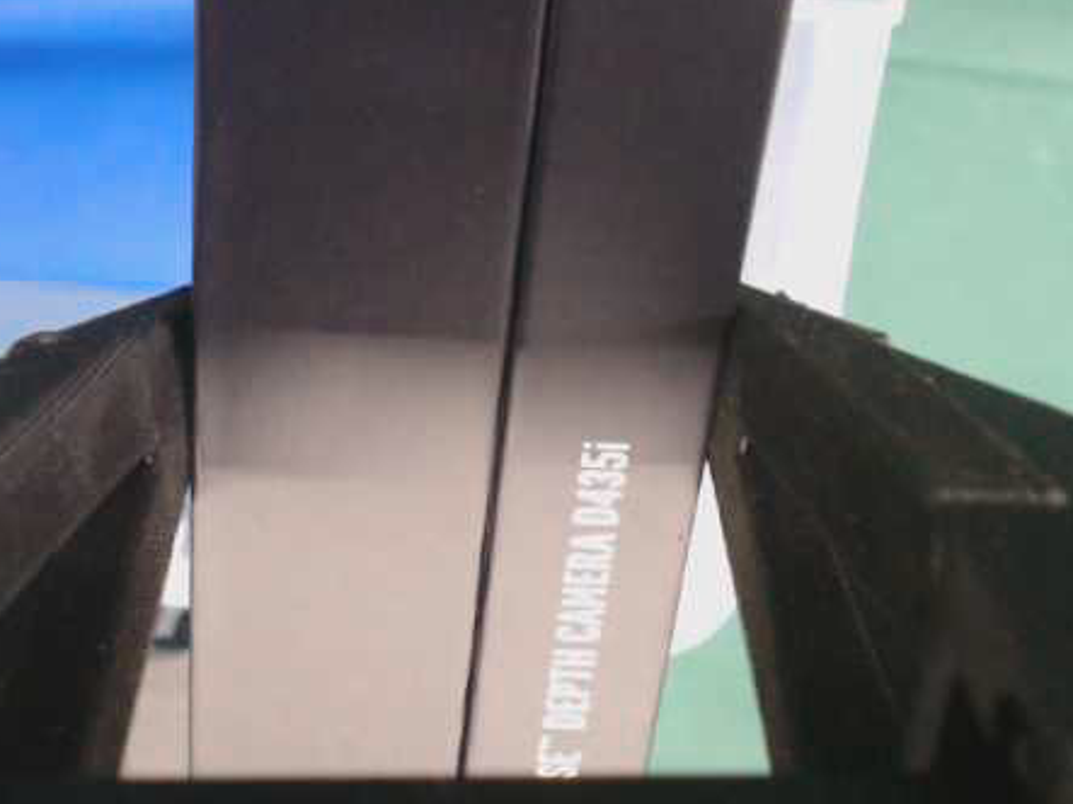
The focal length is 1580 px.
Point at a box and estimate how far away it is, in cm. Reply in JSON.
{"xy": [502, 25], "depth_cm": 12.1}
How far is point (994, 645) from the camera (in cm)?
8.4
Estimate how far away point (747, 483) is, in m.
0.137
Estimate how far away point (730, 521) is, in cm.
14.3
